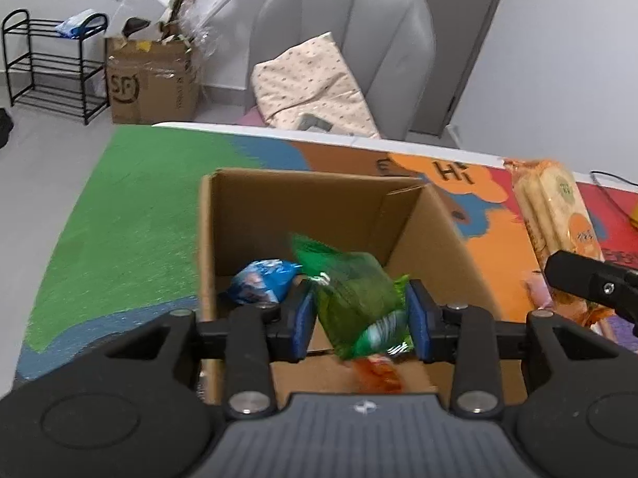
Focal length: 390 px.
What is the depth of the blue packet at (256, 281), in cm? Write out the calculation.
Actual size ~ 4.1 cm
Endpoints: (231, 282), (292, 280)
Size in pixels = sqrt((292 - 231)**2 + (282 - 280)**2) = 61 px
Depth = focal length * actual size / size in pixels = 390 * 4.1 / 61 = 26.2 cm
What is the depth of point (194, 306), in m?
0.263
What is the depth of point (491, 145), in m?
1.801
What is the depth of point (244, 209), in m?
0.249
